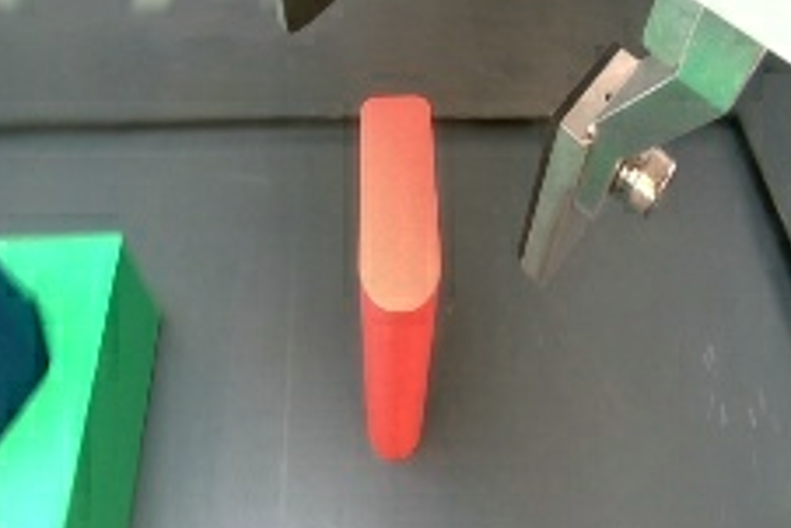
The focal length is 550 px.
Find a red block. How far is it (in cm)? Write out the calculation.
Pixel: (400, 264)
Endpoints: (362, 276), (439, 276)
Apparent span = 439 - 362 = 77 px
Physical span ~ 2.2 cm
Depth = focal length * physical span / apparent span = 550 * 2.2 / 77 = 15.7 cm
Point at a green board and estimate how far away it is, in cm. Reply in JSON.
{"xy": [40, 519], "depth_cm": 17.5}
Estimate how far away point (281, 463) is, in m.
0.233
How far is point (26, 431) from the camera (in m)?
0.188
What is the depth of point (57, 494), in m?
0.178
